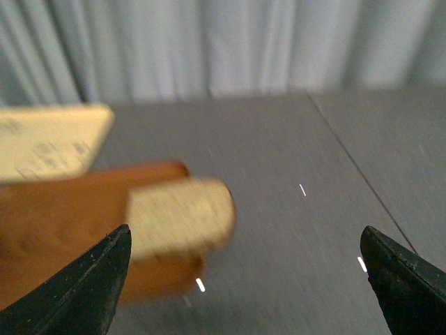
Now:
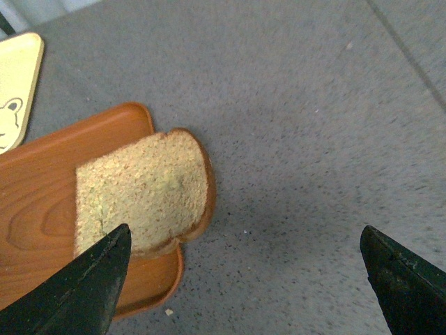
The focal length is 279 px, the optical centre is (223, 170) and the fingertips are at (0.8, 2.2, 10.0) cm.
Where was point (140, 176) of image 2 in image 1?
[184, 203]
